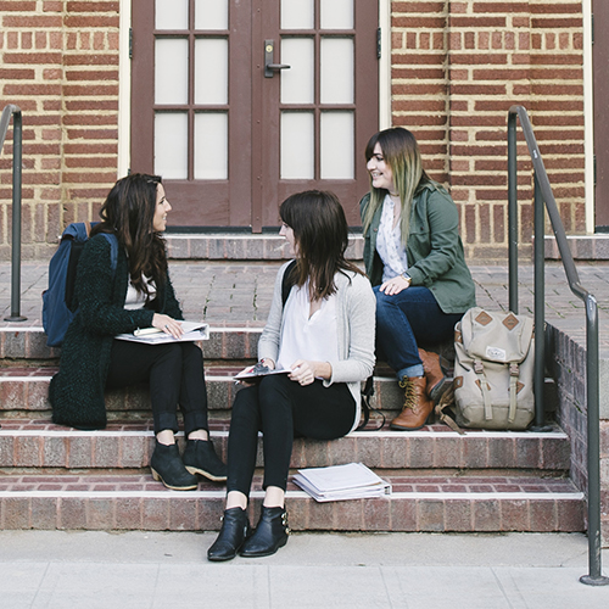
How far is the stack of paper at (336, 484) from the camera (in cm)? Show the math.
Edges: (298, 487), (386, 480)
True size ≈ 28.5 cm
Size in pixels = √((386 - 298)² + (487 - 480)²) = 88 px
Focal length ≈ 1230 px
Depth = focal length × true size / size in pixels = 1230 × 28.5 / 88 = 398.4 cm
